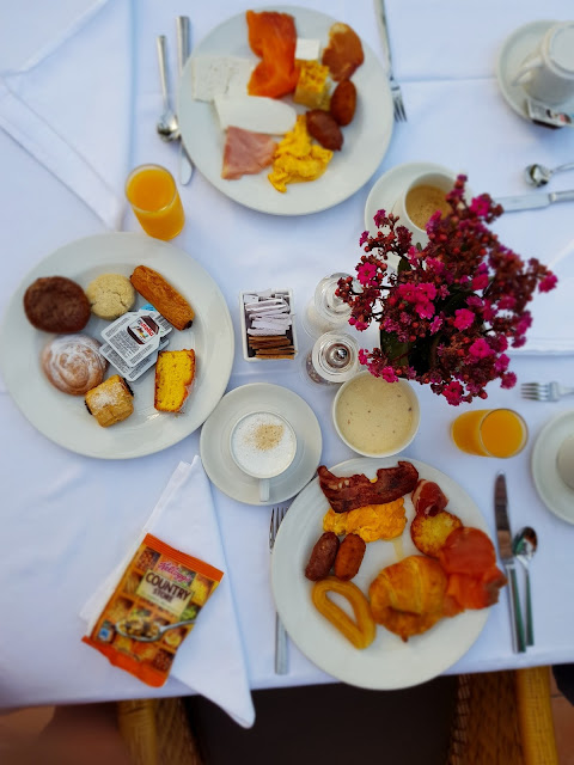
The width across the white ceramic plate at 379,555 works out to 25.6cm.
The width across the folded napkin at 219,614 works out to 17.0cm.
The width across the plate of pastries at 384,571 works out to 26.5cm.
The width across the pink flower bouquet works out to 20.1cm.
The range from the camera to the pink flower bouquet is 64.0cm.
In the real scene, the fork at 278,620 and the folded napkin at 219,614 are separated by 6.8cm, point to point.
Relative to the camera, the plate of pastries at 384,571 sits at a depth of 76.4cm.
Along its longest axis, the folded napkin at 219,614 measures 29.8cm.
